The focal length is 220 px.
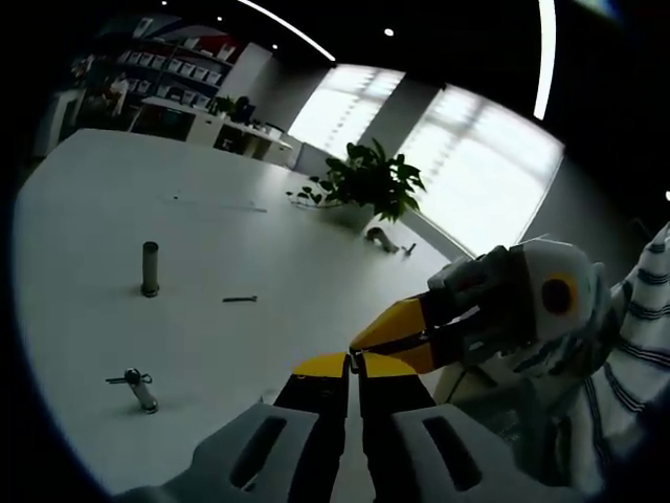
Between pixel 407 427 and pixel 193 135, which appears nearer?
pixel 407 427

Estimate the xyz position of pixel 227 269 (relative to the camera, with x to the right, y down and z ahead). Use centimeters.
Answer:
(-18.9, 2.1, 30.6)

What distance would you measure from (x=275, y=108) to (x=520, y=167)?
188.90 inches

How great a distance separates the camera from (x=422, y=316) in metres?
0.127

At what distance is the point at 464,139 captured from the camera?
2117 mm

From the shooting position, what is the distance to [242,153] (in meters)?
3.094

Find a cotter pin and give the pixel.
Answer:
[118,379]

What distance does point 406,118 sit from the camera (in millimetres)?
2435

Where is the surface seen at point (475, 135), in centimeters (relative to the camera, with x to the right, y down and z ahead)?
(149.3, -142.8, 203.4)

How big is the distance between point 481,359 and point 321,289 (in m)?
0.325

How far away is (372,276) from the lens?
597mm

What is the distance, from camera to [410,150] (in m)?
2.475

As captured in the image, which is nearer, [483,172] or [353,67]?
[483,172]

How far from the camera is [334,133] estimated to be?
3.166 m

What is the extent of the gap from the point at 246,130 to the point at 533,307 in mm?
3425

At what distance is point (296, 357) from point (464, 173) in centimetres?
257.5

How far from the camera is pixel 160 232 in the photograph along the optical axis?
0.264m

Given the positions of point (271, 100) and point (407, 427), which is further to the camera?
point (271, 100)
